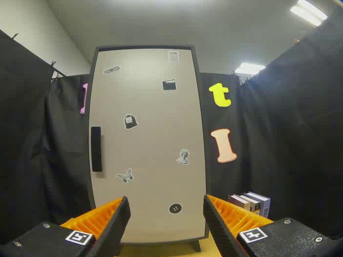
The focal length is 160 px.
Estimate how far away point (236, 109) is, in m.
1.366
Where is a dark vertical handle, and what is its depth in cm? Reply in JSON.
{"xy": [96, 148], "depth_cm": 41.6}
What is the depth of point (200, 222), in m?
0.423
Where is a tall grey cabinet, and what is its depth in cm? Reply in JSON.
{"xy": [148, 144], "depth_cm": 45.2}
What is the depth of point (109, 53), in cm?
50.0
